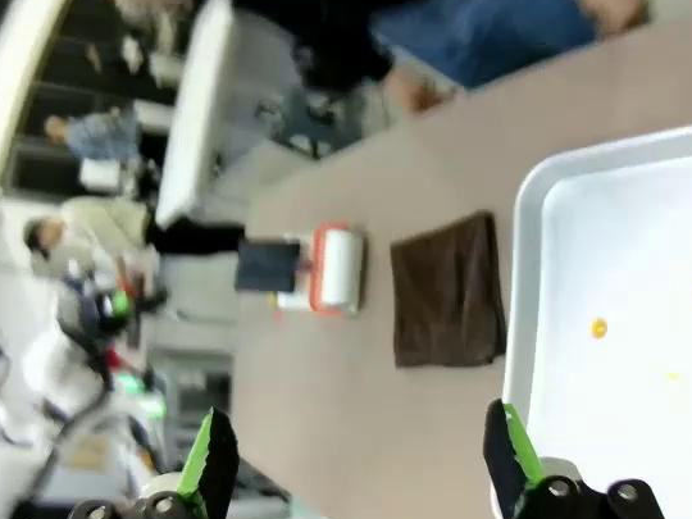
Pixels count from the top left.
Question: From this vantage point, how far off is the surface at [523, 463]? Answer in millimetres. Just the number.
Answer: 100

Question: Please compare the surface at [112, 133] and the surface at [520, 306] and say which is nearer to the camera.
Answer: surface at [520, 306]

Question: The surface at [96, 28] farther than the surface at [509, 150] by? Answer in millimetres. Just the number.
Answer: 3764

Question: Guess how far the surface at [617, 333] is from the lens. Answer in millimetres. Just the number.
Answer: 342

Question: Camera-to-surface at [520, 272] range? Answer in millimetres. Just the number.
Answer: 412

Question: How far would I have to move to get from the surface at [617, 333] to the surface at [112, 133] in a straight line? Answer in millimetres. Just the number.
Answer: 3958

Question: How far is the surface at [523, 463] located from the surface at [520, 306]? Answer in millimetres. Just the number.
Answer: 330

